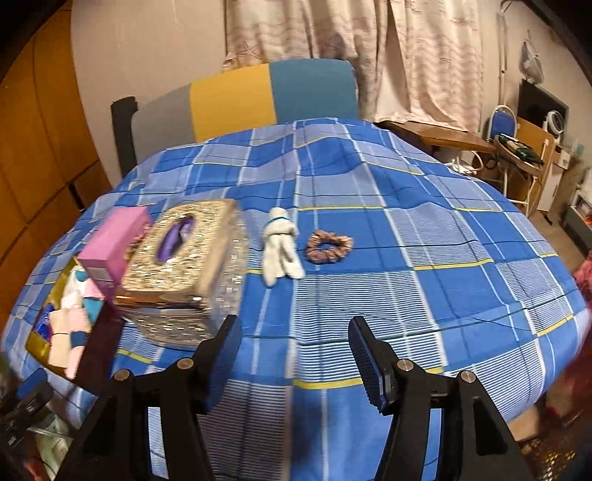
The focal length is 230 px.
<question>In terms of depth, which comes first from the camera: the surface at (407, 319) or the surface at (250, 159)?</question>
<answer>The surface at (407, 319)</answer>
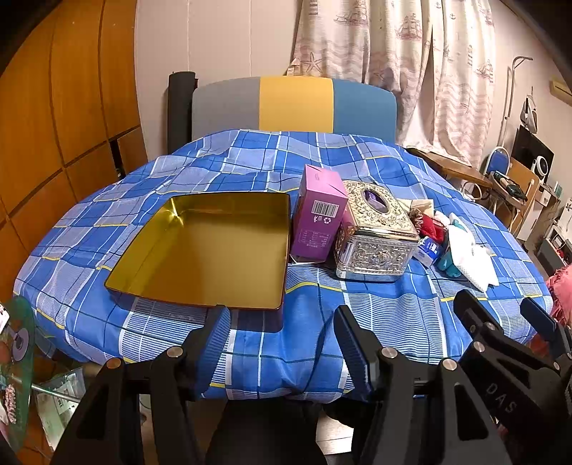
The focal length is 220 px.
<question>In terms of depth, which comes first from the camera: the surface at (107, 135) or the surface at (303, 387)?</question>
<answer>The surface at (303, 387)</answer>
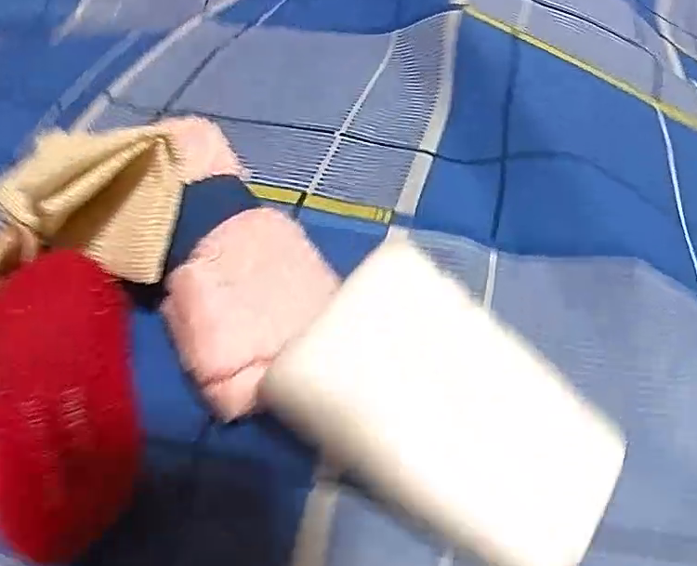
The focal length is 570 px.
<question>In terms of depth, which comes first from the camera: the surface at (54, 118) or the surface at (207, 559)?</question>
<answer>The surface at (207, 559)</answer>
